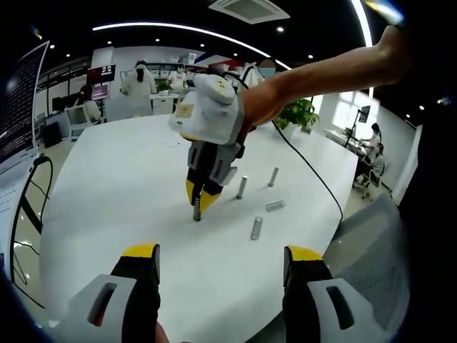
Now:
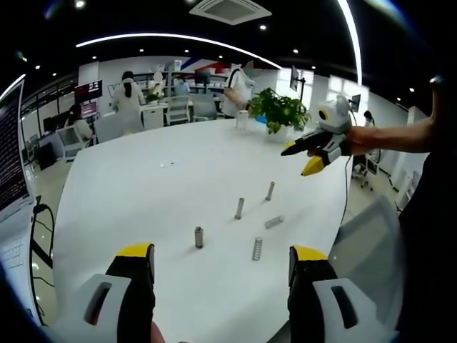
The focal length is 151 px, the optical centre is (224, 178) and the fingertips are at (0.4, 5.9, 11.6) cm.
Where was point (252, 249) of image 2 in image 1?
[251, 228]
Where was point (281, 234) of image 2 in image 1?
[282, 218]
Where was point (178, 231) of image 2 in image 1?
[177, 206]
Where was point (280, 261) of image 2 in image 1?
[279, 243]
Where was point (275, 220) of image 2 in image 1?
[277, 204]
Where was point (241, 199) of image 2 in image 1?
[244, 178]
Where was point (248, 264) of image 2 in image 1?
[247, 244]
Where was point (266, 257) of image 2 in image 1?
[266, 237]
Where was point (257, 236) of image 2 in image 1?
[257, 216]
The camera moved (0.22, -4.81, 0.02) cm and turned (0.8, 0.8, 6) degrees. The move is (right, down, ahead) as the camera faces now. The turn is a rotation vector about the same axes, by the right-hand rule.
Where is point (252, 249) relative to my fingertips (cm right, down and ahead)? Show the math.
Same point in image 1: (251, 228)
Lens distortion: too large to triangulate
Depth ~ 28.2 cm
Right of the camera ~ 5.7 cm
Down from the camera ~ 14.5 cm
From the fingertips = (right, down, depth) - fingertips = (5.7, 14.5, 28.2) - (0.4, 5.9, 11.6) = (5.3, 8.6, 16.6) cm
If I closed now, would that point be between the fingertips? no
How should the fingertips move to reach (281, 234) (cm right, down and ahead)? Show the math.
Same point in image 1: (282, 218)
Lens distortion: too large to triangulate
Depth ~ 31.5 cm
Right of the camera ~ 13.2 cm
Down from the camera ~ 13.1 cm
From the fingertips = (right, down, depth) - fingertips = (13.2, 13.1, 31.5) - (0.4, 5.9, 11.6) = (12.8, 7.2, 19.9) cm
If I closed now, would that point be between the fingertips? no
